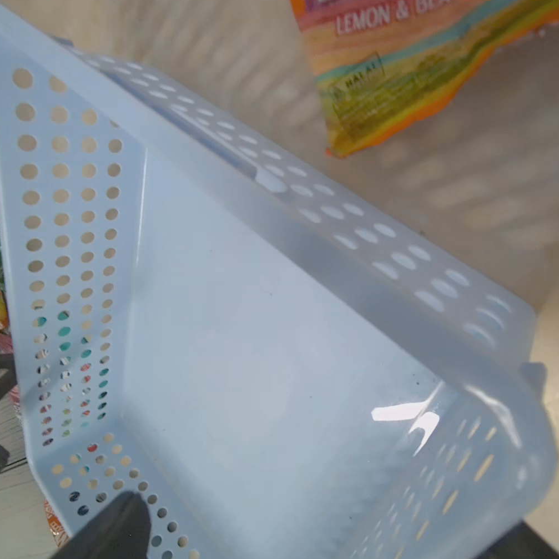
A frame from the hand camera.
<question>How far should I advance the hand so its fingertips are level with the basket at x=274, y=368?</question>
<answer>Approximately 11.2 centimetres.</answer>
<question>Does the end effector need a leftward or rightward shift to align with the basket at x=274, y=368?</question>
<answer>Left.</answer>
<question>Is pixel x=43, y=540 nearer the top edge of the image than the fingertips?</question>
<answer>No.</answer>
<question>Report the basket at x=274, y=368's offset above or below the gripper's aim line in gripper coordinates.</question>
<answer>Down by 5.0 centimetres.</answer>
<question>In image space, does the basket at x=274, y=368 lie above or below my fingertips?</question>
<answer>Above.</answer>
